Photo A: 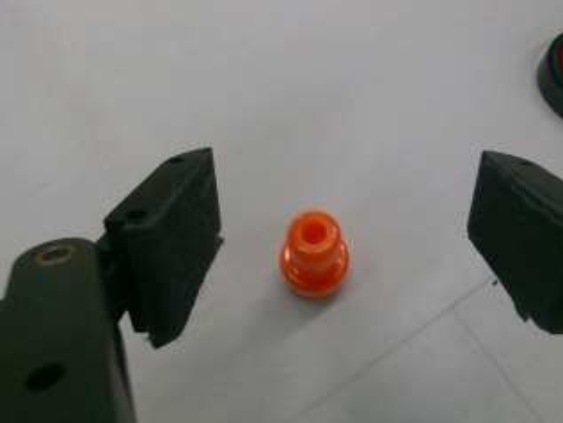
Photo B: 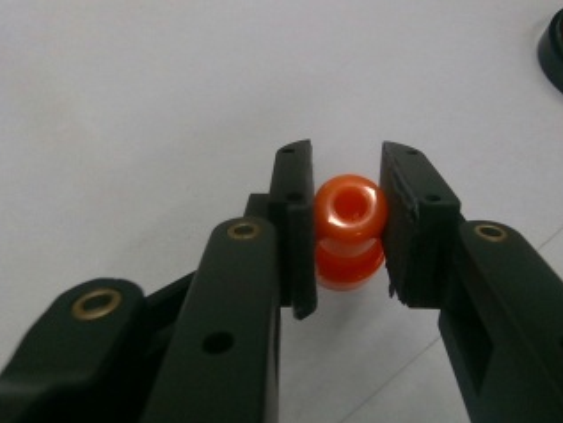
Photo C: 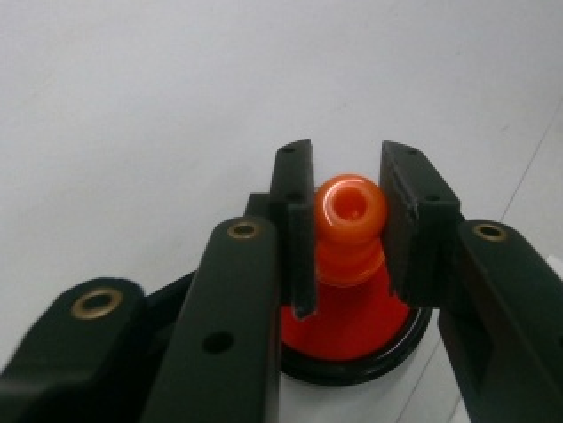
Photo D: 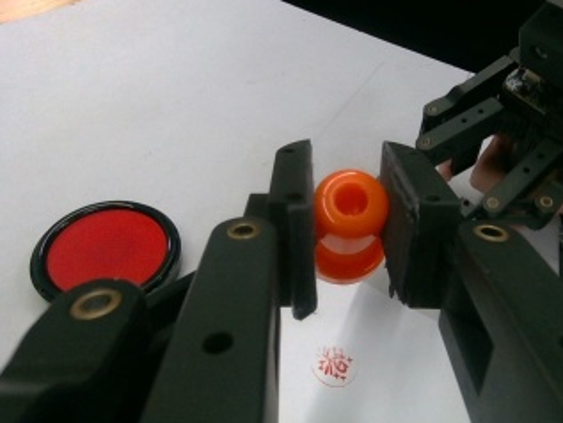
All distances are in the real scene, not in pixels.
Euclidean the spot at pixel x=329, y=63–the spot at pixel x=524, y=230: 252 millimetres
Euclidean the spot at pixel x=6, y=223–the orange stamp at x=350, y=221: 210 millimetres
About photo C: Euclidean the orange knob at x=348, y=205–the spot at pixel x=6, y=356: 113 millimetres
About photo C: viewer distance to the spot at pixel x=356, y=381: 110 millimetres
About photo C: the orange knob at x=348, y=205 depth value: 102 millimetres
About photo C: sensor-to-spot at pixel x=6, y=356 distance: 124 millimetres
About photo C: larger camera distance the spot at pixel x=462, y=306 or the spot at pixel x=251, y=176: the spot at pixel x=251, y=176
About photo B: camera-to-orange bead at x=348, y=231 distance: 99 millimetres
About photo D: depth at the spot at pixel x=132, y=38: 378 millimetres
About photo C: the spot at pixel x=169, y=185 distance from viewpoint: 156 millimetres
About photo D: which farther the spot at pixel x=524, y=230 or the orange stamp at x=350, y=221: the spot at pixel x=524, y=230
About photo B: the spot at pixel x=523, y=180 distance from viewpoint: 148 millimetres
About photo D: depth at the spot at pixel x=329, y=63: 403 millimetres
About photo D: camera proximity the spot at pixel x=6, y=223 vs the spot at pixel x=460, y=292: the spot at pixel x=460, y=292
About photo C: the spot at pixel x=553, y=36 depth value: 215 millimetres
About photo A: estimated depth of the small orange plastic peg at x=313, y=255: 120 millimetres
